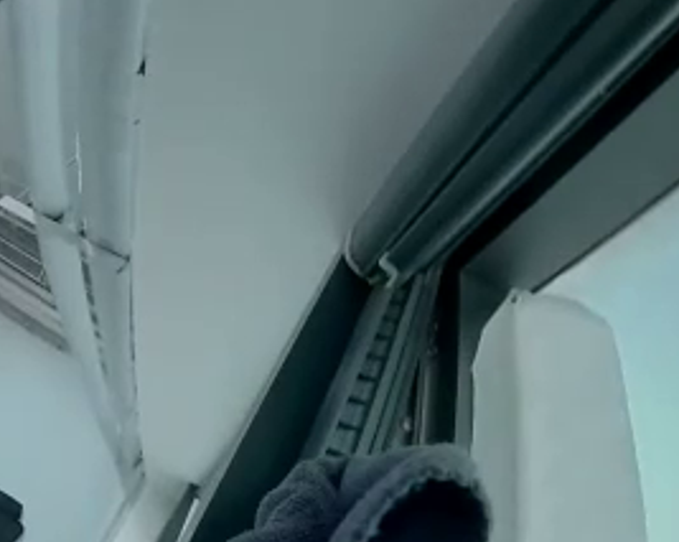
Is the distance from the camera to the point at 230,133 smaller than the distance from the camera to the point at 57,520? (Y/N)
Y
Let me know whether the track at pixel 403,357 is farther from the camera than 12 centimeters. (Y/N)
Y
